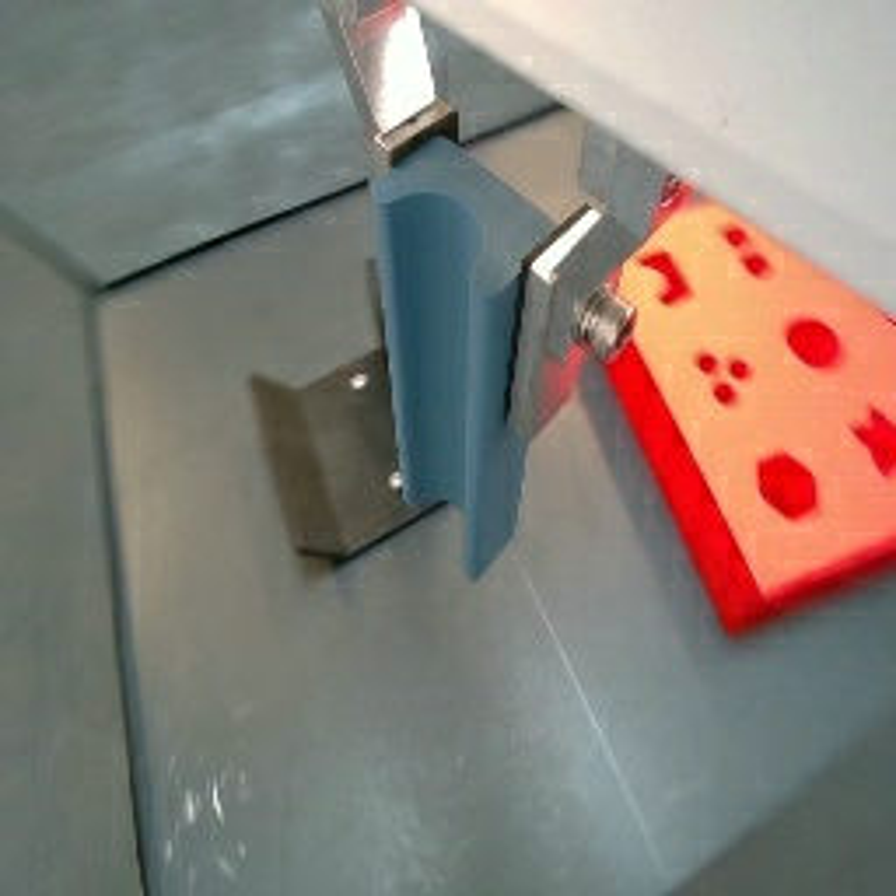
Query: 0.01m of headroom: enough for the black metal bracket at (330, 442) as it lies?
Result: nope
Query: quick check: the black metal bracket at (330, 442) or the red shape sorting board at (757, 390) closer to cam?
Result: red shape sorting board
